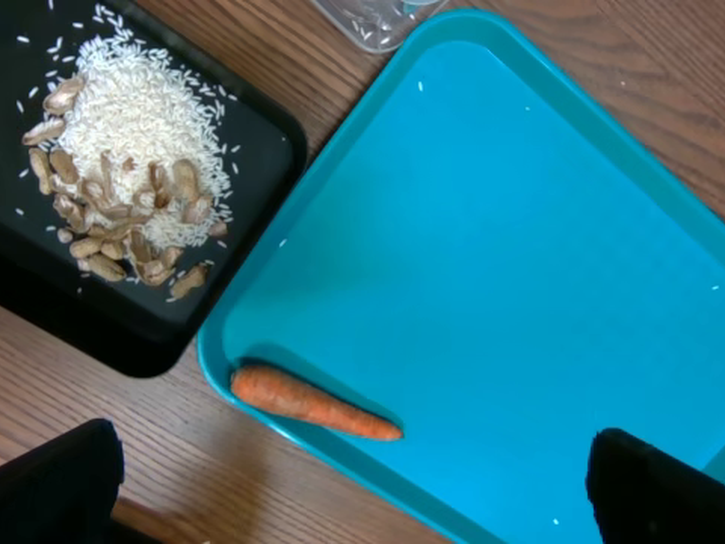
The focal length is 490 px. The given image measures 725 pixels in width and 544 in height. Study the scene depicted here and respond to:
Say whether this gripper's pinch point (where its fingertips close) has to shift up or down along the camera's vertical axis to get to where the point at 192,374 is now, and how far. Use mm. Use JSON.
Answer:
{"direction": "down", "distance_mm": 37}

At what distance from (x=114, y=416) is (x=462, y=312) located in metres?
0.256

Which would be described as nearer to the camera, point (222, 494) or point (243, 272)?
point (243, 272)

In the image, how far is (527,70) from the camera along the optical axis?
31.2 cm

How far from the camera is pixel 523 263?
1.132 ft

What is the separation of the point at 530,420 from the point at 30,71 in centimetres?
40.8

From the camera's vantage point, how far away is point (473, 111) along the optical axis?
0.319 metres

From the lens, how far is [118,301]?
32.1 centimetres

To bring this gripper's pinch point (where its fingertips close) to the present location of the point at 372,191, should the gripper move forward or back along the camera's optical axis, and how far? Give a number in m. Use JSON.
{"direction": "forward", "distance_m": 0.227}

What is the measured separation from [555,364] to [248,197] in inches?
9.88

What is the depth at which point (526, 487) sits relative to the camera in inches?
15.20

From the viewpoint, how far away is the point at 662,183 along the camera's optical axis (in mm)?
333

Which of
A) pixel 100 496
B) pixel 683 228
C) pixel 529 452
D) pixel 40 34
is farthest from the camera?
pixel 529 452

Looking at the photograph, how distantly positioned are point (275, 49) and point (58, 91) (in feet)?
0.428

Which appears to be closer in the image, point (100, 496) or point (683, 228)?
point (100, 496)

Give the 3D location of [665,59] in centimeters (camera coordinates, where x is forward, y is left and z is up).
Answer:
(32.8, -20.3, 14.2)

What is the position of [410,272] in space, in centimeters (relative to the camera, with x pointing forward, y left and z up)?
(33.7, -3.3, -0.1)

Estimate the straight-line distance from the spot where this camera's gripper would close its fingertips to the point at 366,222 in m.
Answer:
0.241

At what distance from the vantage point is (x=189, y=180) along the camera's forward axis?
0.989 feet

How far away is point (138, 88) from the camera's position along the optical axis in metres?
0.292

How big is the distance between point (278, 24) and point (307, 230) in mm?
127

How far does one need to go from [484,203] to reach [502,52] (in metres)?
0.095

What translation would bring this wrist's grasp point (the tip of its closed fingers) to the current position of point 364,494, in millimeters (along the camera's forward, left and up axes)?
(279, -4, -137)

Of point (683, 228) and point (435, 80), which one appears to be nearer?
point (435, 80)

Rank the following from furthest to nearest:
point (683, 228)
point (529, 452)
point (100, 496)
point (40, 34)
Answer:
point (529, 452) > point (683, 228) > point (40, 34) > point (100, 496)

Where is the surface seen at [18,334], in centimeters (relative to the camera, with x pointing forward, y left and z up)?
(32.2, 22.9, -4.2)

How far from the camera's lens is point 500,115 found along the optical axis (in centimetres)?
32.1
